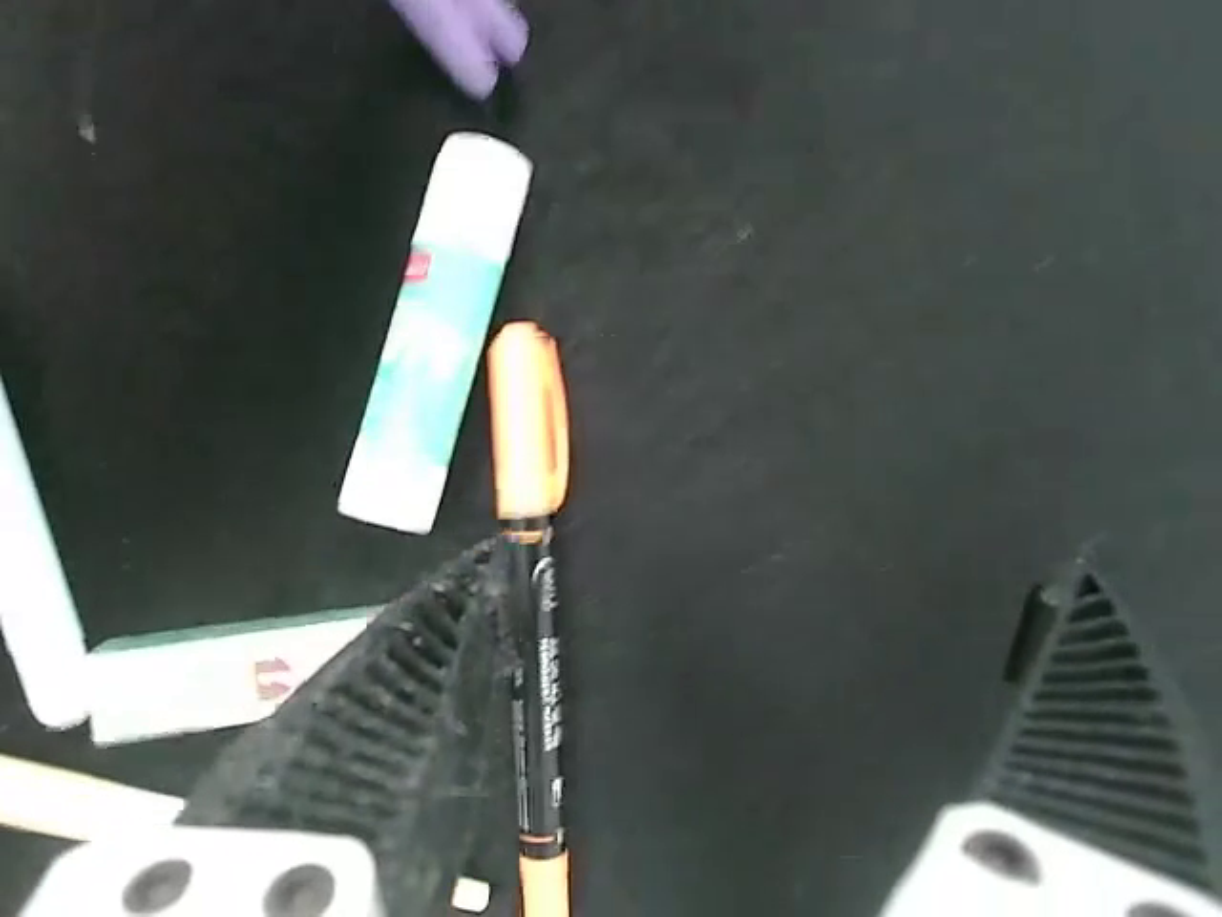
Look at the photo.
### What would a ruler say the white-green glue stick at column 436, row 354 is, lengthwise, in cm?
8.7

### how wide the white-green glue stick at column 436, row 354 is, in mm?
20

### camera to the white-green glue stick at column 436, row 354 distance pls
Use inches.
7.2

